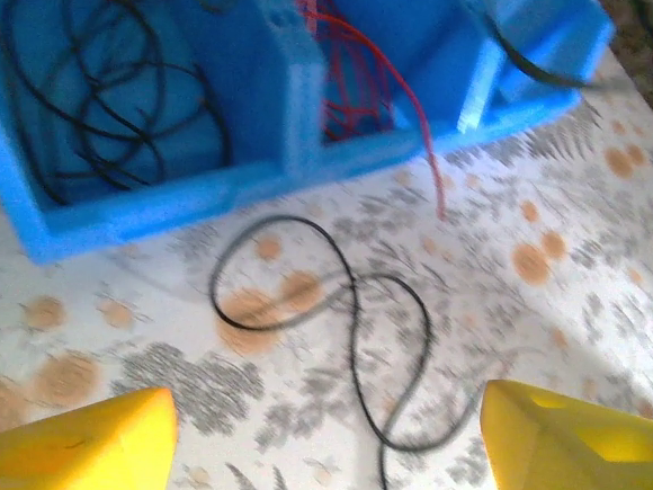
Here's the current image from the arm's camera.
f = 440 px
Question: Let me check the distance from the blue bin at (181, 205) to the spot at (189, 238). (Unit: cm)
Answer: Around 5.2 cm, point to point.

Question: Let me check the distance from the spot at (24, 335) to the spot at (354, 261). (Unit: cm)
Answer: Around 21.1 cm, point to point.

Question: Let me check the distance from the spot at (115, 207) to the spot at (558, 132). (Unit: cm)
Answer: Around 45.9 cm, point to point.

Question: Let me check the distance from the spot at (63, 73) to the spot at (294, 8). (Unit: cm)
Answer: Around 16.8 cm, point to point.

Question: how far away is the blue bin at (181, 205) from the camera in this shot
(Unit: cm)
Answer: I'd say 24.0 cm.

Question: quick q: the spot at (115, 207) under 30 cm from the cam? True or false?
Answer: true

